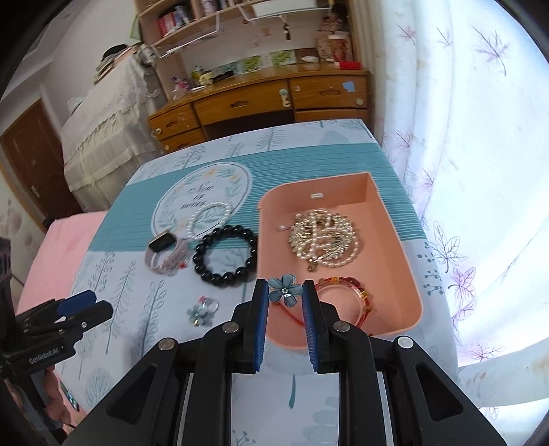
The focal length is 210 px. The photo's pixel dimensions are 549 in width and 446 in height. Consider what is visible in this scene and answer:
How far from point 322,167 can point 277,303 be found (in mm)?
234

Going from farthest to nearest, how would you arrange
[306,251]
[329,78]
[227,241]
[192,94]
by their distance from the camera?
[192,94] > [329,78] > [227,241] > [306,251]

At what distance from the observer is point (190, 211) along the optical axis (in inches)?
12.93

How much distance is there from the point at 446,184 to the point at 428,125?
17.9cm

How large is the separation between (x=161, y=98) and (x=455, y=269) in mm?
1684

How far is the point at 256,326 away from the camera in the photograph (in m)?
0.08

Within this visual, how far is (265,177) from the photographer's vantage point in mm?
342

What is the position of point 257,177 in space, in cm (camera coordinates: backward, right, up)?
(-34.5, -4.3, 9.8)

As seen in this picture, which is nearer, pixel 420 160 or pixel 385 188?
pixel 385 188

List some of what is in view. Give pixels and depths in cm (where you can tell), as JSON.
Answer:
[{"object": "pink tray", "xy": [388, 285], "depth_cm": 19.0}, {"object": "red bracelet", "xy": [357, 288]}, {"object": "pearl necklace", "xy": [323, 240]}, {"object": "small blue flower ornament", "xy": [285, 292], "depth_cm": 13.0}]

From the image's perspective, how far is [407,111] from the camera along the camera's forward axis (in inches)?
17.62

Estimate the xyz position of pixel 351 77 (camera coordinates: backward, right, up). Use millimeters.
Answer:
(-656, 286, 657)

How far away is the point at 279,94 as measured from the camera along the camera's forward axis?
2.571 feet

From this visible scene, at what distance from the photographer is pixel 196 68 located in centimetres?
105.6

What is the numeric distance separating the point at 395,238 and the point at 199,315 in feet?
0.71

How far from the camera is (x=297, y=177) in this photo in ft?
1.06

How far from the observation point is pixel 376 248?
0.22 meters
